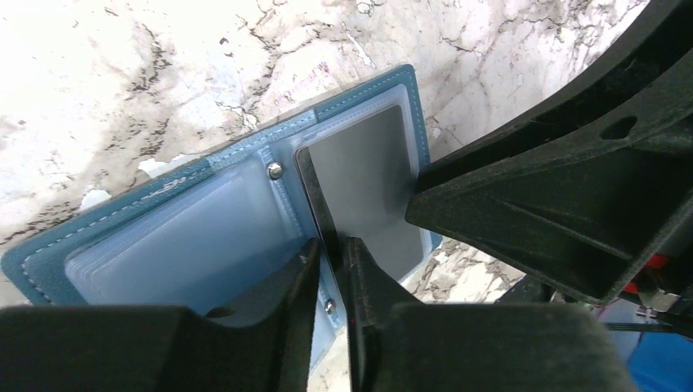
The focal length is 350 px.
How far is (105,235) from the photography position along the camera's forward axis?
104 mm

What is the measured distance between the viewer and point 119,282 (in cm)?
10.7

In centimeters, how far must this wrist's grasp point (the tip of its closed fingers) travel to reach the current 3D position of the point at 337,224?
0.9

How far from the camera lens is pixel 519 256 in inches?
5.46

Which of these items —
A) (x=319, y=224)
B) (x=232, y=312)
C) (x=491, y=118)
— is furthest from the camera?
(x=491, y=118)

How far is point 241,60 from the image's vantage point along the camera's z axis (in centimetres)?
11.8

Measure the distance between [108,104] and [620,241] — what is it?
165 millimetres

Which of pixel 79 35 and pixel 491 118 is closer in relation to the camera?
pixel 79 35

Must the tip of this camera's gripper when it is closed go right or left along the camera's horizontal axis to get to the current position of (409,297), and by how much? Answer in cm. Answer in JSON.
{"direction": "right", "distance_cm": 2.2}

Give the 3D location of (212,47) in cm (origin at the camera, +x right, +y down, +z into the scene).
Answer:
(-4.4, -4.9, 11.2)

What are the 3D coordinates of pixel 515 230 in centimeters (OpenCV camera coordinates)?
(6.4, 1.2, 13.6)

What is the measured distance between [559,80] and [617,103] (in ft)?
0.460

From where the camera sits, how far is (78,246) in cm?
10.0

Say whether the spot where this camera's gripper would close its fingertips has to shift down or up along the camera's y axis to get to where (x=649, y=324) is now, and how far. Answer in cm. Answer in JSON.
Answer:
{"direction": "down", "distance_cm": 9.6}

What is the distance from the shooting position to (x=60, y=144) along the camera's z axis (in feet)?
0.311

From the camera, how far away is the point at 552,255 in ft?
0.441

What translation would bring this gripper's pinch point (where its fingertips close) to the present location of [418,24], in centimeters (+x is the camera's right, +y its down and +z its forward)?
(3.9, -9.9, 1.2)

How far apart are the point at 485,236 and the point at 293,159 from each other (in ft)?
0.268

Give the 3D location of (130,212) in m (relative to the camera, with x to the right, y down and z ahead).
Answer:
(-0.066, 0.004, 0.106)

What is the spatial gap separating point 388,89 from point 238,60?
0.218 feet

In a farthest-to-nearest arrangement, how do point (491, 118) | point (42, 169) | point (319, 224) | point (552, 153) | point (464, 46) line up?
point (491, 118)
point (464, 46)
point (319, 224)
point (552, 153)
point (42, 169)

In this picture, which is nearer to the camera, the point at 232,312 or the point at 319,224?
the point at 232,312

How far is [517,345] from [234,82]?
0.378 feet

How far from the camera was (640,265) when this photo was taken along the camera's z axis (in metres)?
0.113

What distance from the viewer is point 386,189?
0.537 ft

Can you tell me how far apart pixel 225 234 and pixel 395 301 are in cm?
7.0
